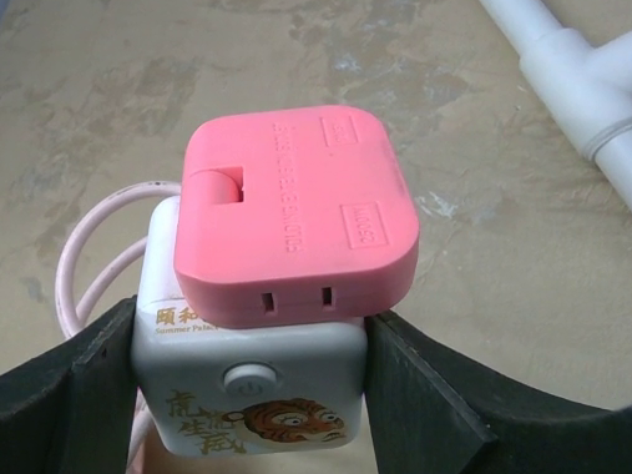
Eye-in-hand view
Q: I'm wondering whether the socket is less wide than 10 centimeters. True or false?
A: true
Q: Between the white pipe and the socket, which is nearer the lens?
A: socket
